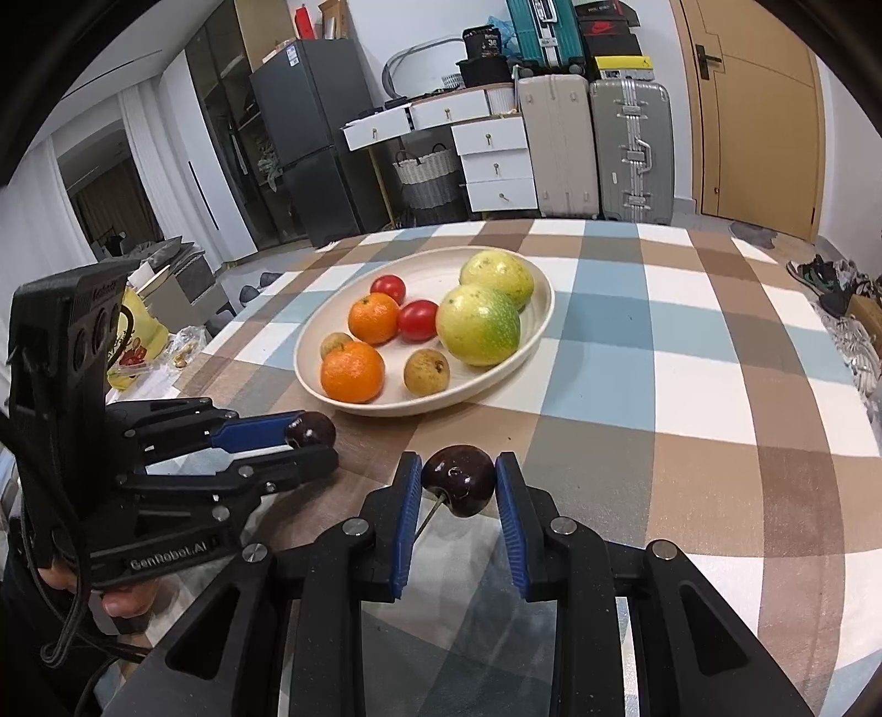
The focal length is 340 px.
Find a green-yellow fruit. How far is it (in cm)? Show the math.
Location: (503, 272)
Endpoints: (468, 260), (533, 290)
Size in pixels = sqrt((533 - 468)^2 + (290 - 260)^2) = 72 px
Real size ≈ 4.9 cm
Depth = focal length * real size / size in pixels = 340 * 4.9 / 72 = 23.1 cm
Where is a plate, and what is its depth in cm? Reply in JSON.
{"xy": [430, 274], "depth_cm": 31.4}
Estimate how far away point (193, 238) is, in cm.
242.6
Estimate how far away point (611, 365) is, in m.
0.195
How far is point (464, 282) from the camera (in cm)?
22.5
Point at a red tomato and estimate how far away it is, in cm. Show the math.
Location: (418, 317)
Endpoints: (415, 342), (419, 300)
Size in pixels = sqrt((419 - 415)^2 + (342 - 300)^2) = 42 px
Real size ≈ 3.0 cm
Depth = focal length * real size / size in pixels = 340 * 3.0 / 42 = 24.3 cm
